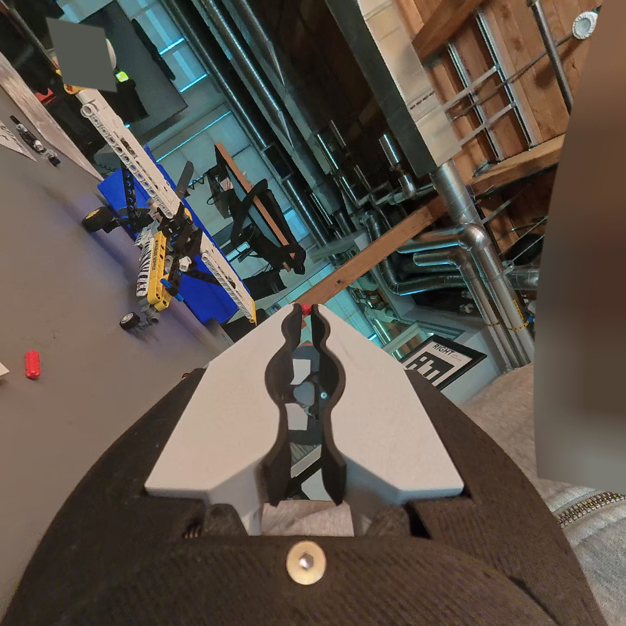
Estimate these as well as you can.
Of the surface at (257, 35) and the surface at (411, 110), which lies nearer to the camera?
the surface at (411, 110)
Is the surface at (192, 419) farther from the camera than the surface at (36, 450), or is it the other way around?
the surface at (36, 450)
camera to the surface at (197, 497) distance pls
approx. 6 centimeters
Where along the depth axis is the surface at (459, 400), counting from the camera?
approx. 299 centimeters
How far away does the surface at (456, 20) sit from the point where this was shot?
approx. 264 centimeters
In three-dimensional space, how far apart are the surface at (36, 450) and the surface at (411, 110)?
approx. 310 centimeters
